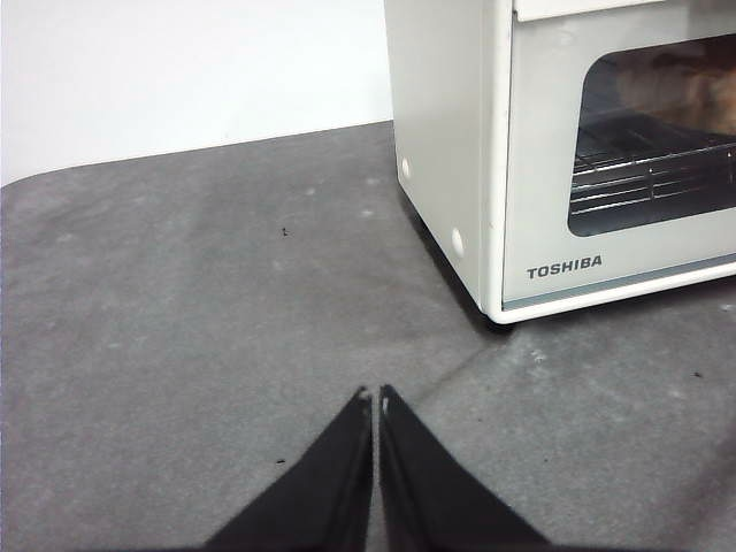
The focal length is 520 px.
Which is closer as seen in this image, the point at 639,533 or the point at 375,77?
the point at 639,533

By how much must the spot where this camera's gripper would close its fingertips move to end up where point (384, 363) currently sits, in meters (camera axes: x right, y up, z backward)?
(0.005, -0.024, -0.171)

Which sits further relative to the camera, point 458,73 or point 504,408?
point 504,408

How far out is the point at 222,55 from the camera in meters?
0.62

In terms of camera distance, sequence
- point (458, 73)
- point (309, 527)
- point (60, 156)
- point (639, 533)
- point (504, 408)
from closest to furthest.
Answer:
point (309, 527), point (639, 533), point (458, 73), point (504, 408), point (60, 156)

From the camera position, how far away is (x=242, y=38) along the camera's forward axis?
1.997ft

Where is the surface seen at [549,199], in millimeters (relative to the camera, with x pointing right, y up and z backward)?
(82, 36, -248)

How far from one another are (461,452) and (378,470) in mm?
83

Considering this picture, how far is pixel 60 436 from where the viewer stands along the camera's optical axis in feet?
0.92

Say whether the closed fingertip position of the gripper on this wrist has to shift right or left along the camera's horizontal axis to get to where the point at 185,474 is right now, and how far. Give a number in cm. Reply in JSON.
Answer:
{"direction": "left", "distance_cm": 9.2}

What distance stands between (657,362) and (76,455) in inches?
12.15

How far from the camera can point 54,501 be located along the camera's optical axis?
24.7cm

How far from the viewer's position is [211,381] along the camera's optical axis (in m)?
0.30

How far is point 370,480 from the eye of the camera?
0.343ft

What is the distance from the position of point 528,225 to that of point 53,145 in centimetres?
62.5

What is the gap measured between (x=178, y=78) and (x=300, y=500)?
650 mm

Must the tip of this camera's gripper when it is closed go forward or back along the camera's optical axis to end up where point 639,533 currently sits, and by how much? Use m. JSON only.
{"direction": "forward", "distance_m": 0.075}

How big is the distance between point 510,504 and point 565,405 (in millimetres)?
65

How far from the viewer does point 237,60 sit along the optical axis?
0.62 metres

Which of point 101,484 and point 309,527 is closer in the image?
point 309,527

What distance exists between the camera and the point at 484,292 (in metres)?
0.28

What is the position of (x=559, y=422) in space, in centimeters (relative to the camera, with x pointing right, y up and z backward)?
(9.0, -7.2, -25.7)

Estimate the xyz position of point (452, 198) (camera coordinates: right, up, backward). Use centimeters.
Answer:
(4.3, 4.5, -29.9)

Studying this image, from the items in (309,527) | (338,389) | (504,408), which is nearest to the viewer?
(309,527)

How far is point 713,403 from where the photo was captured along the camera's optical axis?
0.842 feet

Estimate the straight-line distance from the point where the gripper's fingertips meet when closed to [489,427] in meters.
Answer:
0.15

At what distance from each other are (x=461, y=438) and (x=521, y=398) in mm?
41
